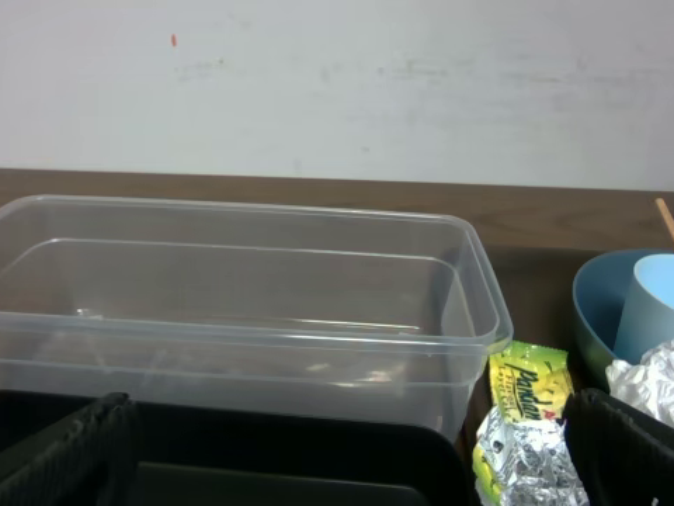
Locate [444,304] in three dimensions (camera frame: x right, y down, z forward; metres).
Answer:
(0.079, 0.038, 0.332)

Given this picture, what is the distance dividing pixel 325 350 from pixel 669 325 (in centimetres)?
19.6

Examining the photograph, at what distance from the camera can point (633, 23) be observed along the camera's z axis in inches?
20.17

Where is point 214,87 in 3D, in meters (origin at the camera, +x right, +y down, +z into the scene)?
(-0.154, -0.207, 0.575)

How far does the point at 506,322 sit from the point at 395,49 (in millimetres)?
421

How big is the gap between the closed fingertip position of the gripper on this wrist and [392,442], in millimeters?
158

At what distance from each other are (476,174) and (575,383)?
1.189 ft

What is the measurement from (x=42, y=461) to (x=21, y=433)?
22.0 centimetres

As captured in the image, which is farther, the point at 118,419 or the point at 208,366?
the point at 208,366

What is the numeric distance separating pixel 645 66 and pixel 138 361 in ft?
2.06

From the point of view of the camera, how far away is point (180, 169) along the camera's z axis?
2.076 feet

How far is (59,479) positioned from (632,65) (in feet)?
2.18

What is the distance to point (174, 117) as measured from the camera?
59.7cm

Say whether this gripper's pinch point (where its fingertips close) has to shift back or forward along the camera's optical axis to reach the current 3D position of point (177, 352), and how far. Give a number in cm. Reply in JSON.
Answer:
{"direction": "forward", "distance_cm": 12.9}

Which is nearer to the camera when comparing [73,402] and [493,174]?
[73,402]

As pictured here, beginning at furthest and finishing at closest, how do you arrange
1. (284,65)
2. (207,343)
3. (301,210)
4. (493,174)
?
(493,174) → (284,65) → (301,210) → (207,343)

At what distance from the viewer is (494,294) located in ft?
0.79

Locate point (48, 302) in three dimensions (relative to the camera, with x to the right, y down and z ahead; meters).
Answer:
(-0.210, 0.036, 0.336)

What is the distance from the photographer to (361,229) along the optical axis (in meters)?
0.32

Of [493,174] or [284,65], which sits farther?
[493,174]

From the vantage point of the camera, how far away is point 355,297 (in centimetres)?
35.2

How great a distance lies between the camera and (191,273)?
0.35m

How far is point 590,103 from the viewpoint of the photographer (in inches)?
22.04

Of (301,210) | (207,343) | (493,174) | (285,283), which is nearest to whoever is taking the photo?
(207,343)

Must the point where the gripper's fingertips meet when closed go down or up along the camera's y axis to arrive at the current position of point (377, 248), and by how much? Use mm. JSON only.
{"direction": "up", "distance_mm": 37}

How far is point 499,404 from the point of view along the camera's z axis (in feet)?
0.95

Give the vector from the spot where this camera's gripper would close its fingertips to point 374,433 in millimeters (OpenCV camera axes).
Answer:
(18, 60, 141)
